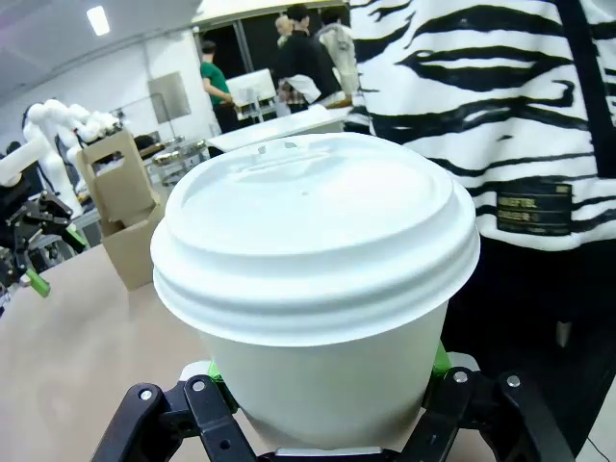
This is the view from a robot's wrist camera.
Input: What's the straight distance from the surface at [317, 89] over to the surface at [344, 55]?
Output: roughly 51 centimetres
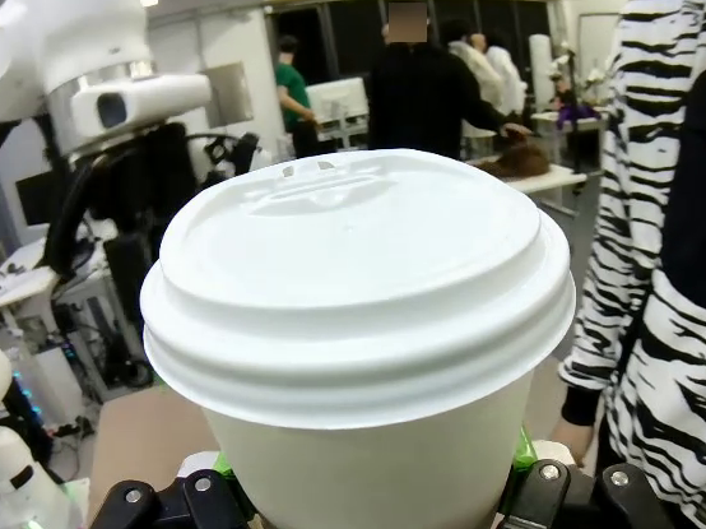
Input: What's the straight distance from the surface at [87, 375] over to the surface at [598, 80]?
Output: roughly 562 centimetres
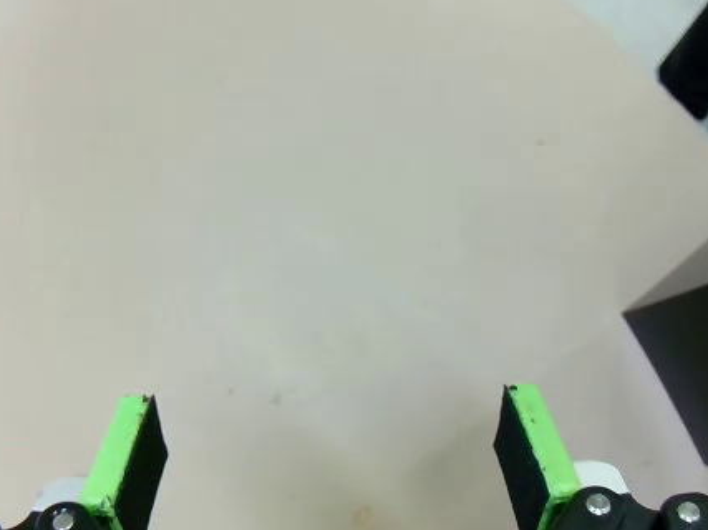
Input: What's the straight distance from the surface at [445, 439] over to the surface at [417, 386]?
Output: roughly 3 centimetres
